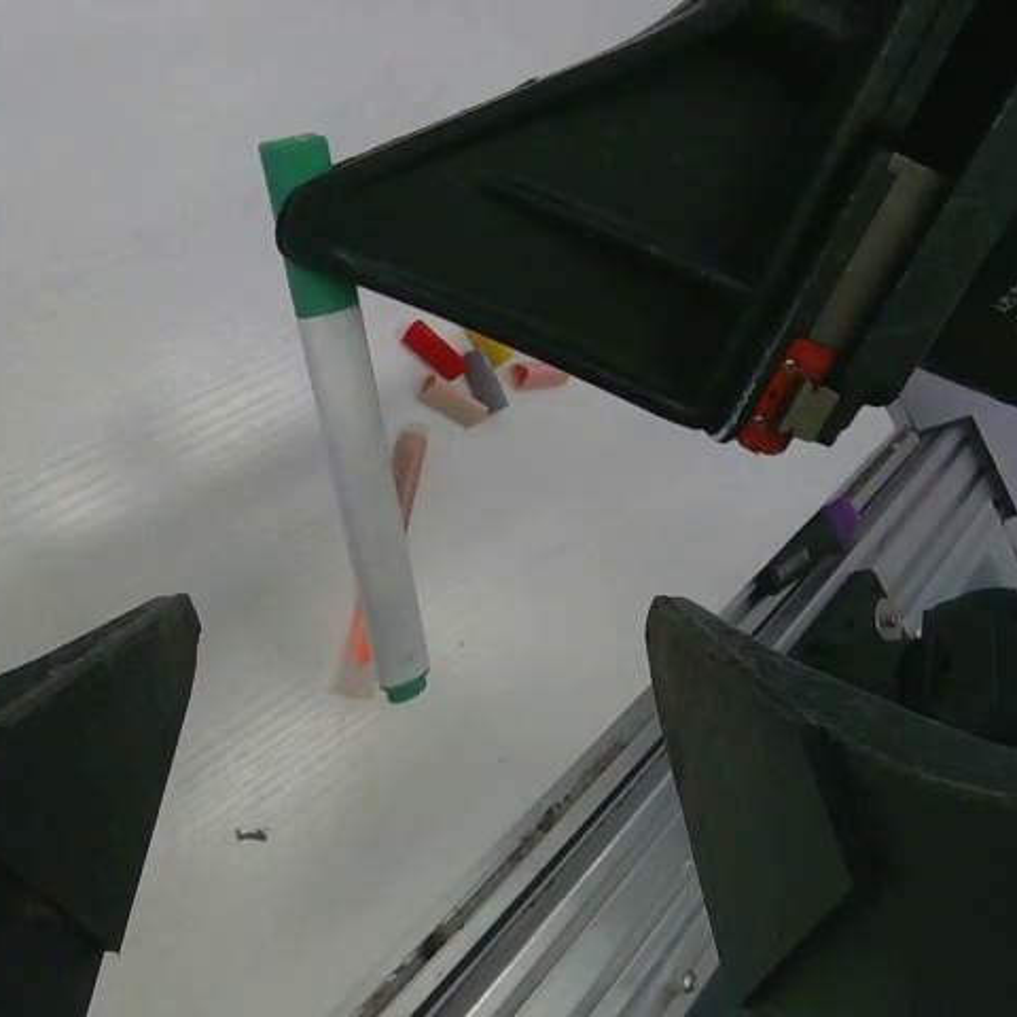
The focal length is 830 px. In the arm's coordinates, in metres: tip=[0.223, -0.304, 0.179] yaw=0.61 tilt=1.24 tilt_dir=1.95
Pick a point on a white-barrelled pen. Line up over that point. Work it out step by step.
White-barrelled pen: at (359, 488)
Where the gripper would land: (172, 683)
Gap right in the image ≈ -0.006 m (as if seen from straight overhead; perspective puts the point's pixel right of the landing spot)
Gap up in the image ≈ 0.026 m
Image right, in the arm's axes = (cos(yaw), sin(yaw)) = (cos(0.61), sin(0.61)) = (0.820, 0.573)
Image up, in the arm's axes = (-sin(yaw), cos(yaw)) = (-0.573, 0.820)
Move = gap right × image right + gap up × image up = -0.006 × (0.820, 0.573) + 0.026 × (-0.573, 0.820) = (-0.020, 0.018) m
New position = tip + move = (0.223, -0.304) + (-0.020, 0.018) = (0.203, -0.286) m
Length of the move = √((-0.020)² + 0.018²) = 0.027 m
Already lined up (within 0.02 m)? 0.027 ≥ 0.02, so no
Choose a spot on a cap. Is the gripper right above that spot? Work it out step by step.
Cap: at (293, 162)
Where the gripper would land: (172, 683)
Gap right in the image ≈ -0.033 m (as if seen from straight overhead; perspective puts the point's pixel right of the landing spot)
Gap up in the image ≈ 0.073 m
Image right, in the arm's axes = (cos(yaw), sin(yaw)) = (cos(0.61), sin(0.61)) = (0.820, 0.573)
Image up, in the arm's axes = (-sin(yaw), cos(yaw)) = (-0.573, 0.820)
Move = gap right × image right + gap up × image up = -0.033 × (0.820, 0.573) + 0.073 × (-0.573, 0.820) = (-0.069, 0.041) m
New position = tip + move = (0.223, -0.304) + (-0.069, 0.041) = (0.154, -0.263) m
Length of the move = √((-0.069)² + 0.041²) = 0.080 m
Lined up (within 0.02 m)? 0.080 ≥ 0.02, so no
